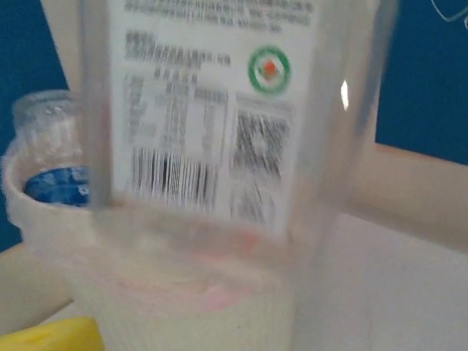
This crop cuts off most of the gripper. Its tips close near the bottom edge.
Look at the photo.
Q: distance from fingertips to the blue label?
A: Around 11.8 inches, I'd say.
